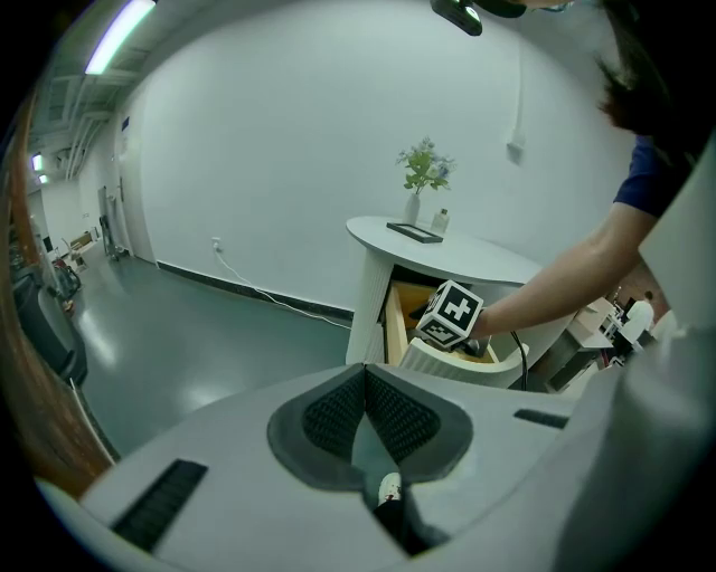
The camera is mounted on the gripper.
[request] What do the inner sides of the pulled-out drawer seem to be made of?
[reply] Light-coloured wood
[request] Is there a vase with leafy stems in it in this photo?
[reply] Yes, a vase with leafy stems is in view.
[request] At what distance from the camera does the spot at [355, 283] appear?
[reply] 41.3 inches.
[request] distance from camera to the spot at [262, 146]?
[reply] 27.0 inches.
[request] how far away is the spot at [320, 332] from the camera in this shot
[reply] 42.3 inches.
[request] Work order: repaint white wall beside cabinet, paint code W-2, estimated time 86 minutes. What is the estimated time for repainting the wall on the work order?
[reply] 86 minutes
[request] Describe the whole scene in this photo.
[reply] A person reaches into the open drawer of a white, curved cabinet, with a black-and-white marker cube near their hand. A vase of greenery, a small bottle and a dark flat frame or tray sit on top of the cabinet, which stands near a plain white wall. The grey-green floor stretches away to the left, and a gripper fills the bottom of the view.
[request] Say which is more distant from the camera: the open drawer seen at [401, 320] or the spot at [332, 199].
[reply] The spot at [332, 199].
